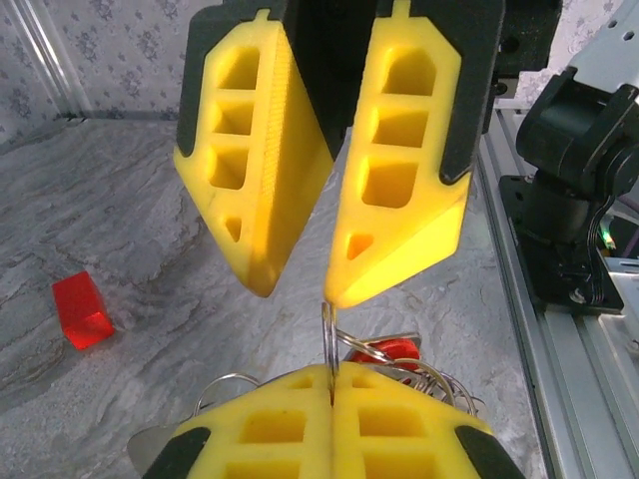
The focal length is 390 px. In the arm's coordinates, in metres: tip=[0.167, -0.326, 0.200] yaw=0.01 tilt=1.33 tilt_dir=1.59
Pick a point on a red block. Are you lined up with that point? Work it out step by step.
Red block: pixel (85, 323)
Where the gripper would land if lowered vertically: below the image
Gap right in the image ~ -0.204 m
Gap up in the image ~ 0.147 m
Image right, in the arm's axes = (cos(yaw), sin(yaw)) = (cos(0.01), sin(0.01)) = (1.000, 0.010)
Image up, in the arm's axes = (-sin(yaw), cos(yaw)) = (-0.010, 1.000)
Move = gap right * image right + gap up * image up = -0.204 * (1.000, 0.010) + 0.147 * (-0.010, 1.000) = (-0.205, 0.145) m
Goal = tip + move = (0.167, -0.326) + (-0.205, 0.145) = (-0.038, -0.181) m
Length of the move = sqrt((-0.205)**2 + 0.145**2) = 0.251 m
Lined up (within 0.02 m)? 0.251 >= 0.02, so no
